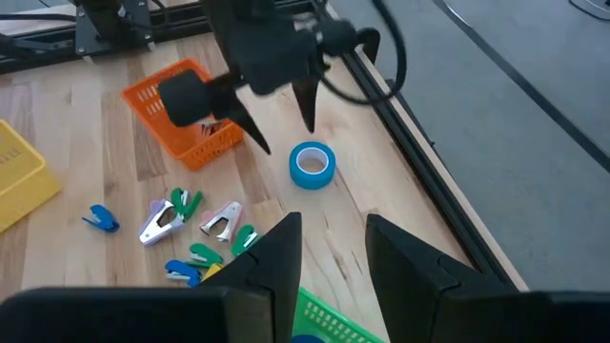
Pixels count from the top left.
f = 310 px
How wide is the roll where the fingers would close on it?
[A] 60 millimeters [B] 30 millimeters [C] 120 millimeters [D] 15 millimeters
A
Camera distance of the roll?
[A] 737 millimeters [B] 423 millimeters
B
